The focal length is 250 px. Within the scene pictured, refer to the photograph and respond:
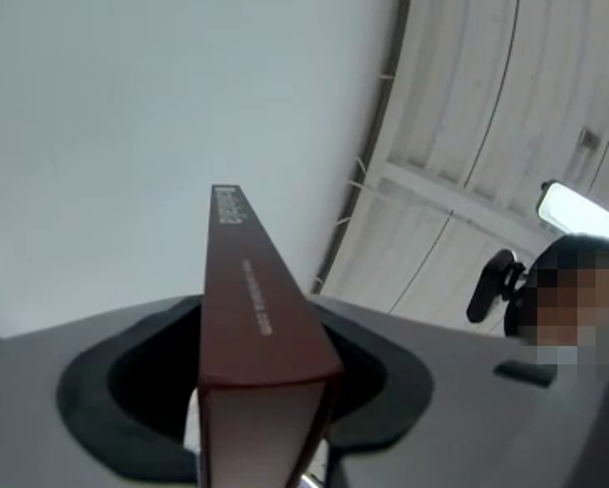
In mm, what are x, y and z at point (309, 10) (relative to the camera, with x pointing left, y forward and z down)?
(-65, 668, -819)

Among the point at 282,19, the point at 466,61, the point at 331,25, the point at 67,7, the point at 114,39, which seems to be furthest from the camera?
the point at 466,61

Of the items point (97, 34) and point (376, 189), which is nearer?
point (97, 34)

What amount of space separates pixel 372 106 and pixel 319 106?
63.3 cm

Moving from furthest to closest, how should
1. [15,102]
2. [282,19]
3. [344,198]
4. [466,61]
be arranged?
1. [344,198]
2. [466,61]
3. [282,19]
4. [15,102]

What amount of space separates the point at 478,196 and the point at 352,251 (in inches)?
38.49

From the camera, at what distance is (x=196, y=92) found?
55.1 cm

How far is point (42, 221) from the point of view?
41.2cm

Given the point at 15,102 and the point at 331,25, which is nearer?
the point at 15,102

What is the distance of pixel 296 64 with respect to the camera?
2.543 feet

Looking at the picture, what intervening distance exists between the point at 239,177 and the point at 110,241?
49.8 cm

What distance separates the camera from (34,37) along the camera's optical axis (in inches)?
7.35

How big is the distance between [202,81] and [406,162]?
1483mm

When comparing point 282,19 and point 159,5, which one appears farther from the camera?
point 282,19

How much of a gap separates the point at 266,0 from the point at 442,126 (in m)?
1.342

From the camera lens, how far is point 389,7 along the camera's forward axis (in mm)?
1051

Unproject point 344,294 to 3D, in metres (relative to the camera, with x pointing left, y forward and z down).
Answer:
(-0.386, 2.537, 0.491)

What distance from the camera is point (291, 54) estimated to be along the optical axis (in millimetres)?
727

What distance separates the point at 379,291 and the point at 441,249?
67.1 cm

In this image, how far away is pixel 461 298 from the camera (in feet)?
5.993

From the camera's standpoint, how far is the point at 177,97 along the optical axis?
51.9 centimetres

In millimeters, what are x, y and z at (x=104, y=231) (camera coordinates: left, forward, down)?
(554, 573, -6)

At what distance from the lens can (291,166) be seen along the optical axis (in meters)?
1.114
